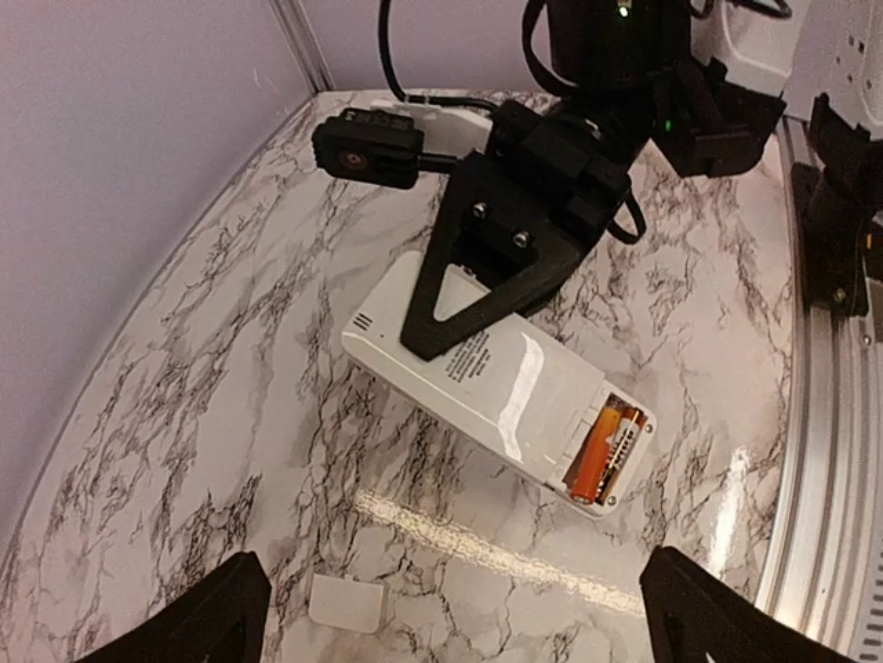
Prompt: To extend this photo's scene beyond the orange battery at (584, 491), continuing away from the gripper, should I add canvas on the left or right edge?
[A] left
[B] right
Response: [B]

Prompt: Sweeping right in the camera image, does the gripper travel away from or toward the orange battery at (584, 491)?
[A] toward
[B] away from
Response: [A]

